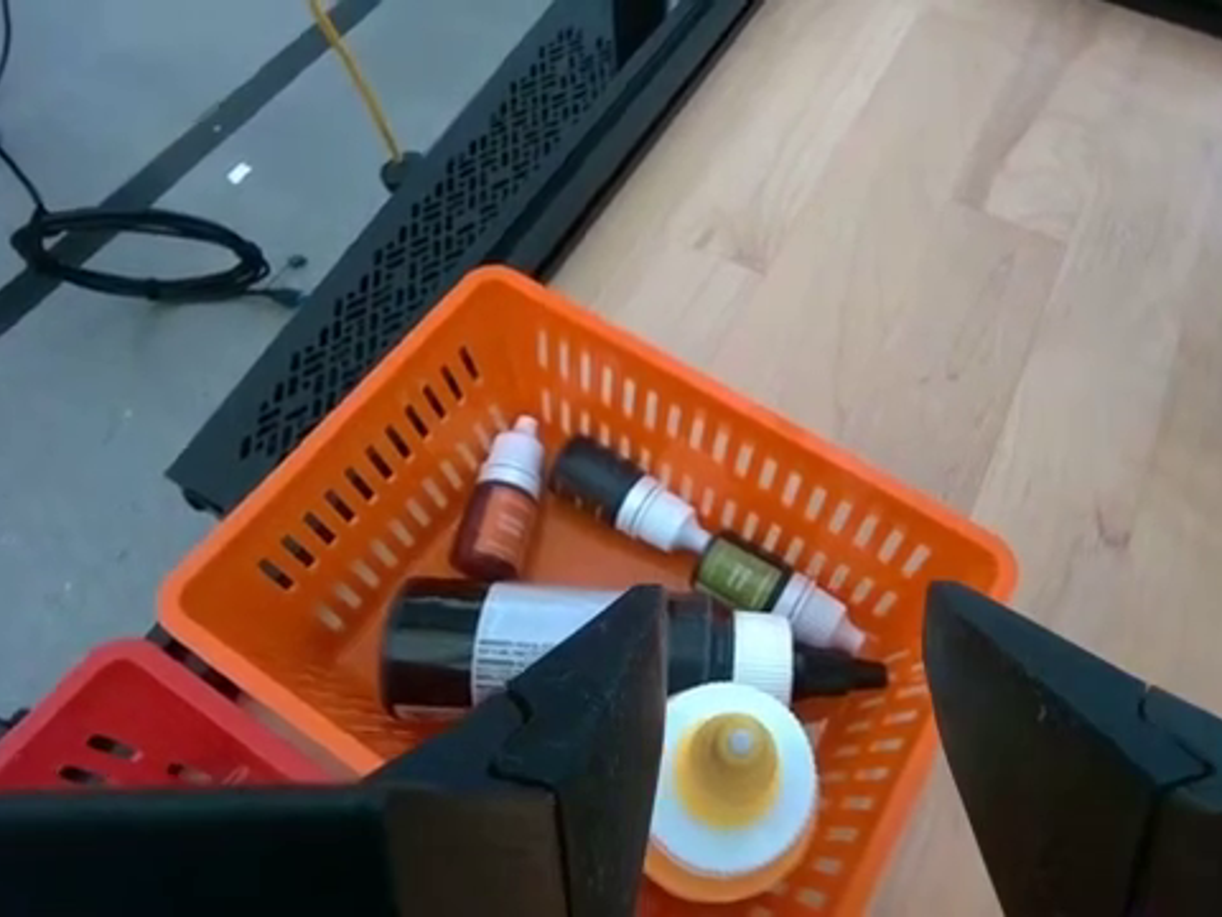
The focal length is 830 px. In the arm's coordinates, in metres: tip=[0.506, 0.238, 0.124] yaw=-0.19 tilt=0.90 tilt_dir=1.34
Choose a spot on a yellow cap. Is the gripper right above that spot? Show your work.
Yellow cap: pixel (734, 770)
Where the gripper would land: (732, 781)
Gap right in the picture ≈ -0.007 m
Gap up in the picture ≈ -0.017 m
Picture right, in the arm's axes = (cos(yaw), sin(yaw)) = (cos(-0.19), sin(-0.19)) = (0.982, -0.189)
Picture up, in the arm's axes = (-sin(yaw), cos(yaw)) = (0.189, 0.982)
Move = gap right · picture right + gap up · picture up = -0.007 · (0.982, -0.189) + (-0.017) · (0.189, 0.982) = (-0.010, -0.015) m
Goal = tip + move = (0.506, 0.238) + (-0.010, -0.015) = (0.496, 0.223) m
Length of the move = √((-0.010)² + (-0.015)²) = 0.018 m
Lined up (within 0.02 m)? 0.018 < 0.02, so yes
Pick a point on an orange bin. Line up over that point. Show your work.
Orange bin: pixel (380, 513)
Where the gripper would land: (732, 781)
Gap right in the picture ≈ -0.092 m
Gap up in the picture ≈ 0.059 m
Picture right, in the arm's axes = (cos(yaw), sin(yaw)) = (cos(-0.19), sin(-0.19)) = (0.982, -0.189)
Picture up, in the arm's axes = (-sin(yaw), cos(yaw)) = (0.189, 0.982)
Move = gap right · picture right + gap up · picture up = -0.092 · (0.982, -0.189) + 0.059 · (0.189, 0.982) = (-0.079, 0.075) m
Goal = tip + move = (0.506, 0.238) + (-0.079, 0.075) = (0.427, 0.313) m
Length of the move = √((-0.079)² + 0.075²) = 0.109 m
Already lined up (within 0.02 m)? 0.109 ≥ 0.02, so no
